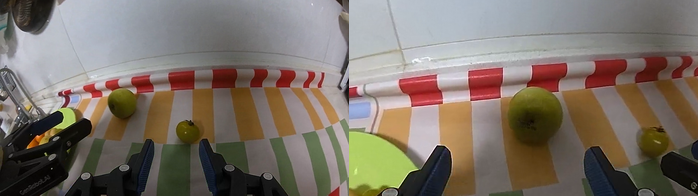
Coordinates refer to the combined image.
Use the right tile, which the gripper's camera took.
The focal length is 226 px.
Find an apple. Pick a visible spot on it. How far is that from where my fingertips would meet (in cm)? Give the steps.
Where the fingertips would meet: at (517, 149), depth ≈ 13.1 cm
Apple: at (535, 115), depth ≈ 18.1 cm
Ahead = object depth - fingertip depth = 18.1 - 13.1 = 5.0 cm
Right of the fingertips ≈ 1.5 cm
Down from the fingertips ≈ -1.5 cm
Straight-line distance = √(ahead² + right² + down²) = √(5.0² + 1.5² + (-1.5)²) = 5.4 cm
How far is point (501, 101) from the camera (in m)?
0.243
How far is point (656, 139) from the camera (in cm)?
17.6
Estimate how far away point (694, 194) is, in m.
0.148
